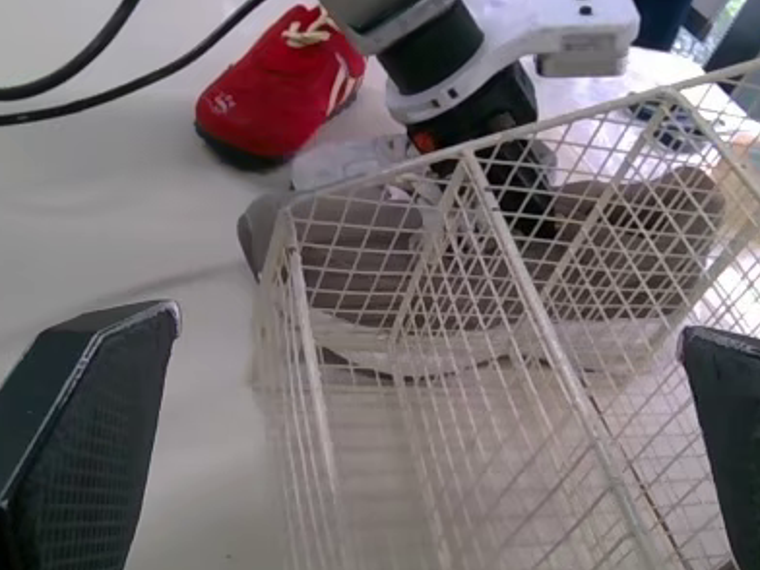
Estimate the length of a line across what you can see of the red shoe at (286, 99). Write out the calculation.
Physical size: about 6.5 cm
Opposite edges: (245, 57), (317, 131)
Size in the image = sqrt((317 - 245)^2 + (131 - 57)^2) = 103 px
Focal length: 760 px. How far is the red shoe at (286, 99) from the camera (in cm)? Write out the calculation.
Distance from the camera = focal length * physical size / size in the image = 760 * 6.5 / 103 = 48.0 cm
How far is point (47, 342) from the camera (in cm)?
7.6
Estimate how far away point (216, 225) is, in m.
0.421
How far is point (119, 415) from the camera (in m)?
0.079
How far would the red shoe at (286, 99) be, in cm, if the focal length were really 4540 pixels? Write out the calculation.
Distance from the camera = focal length * physical size / size in the image = 4540 * 6.5 / 103 = 286.5 cm
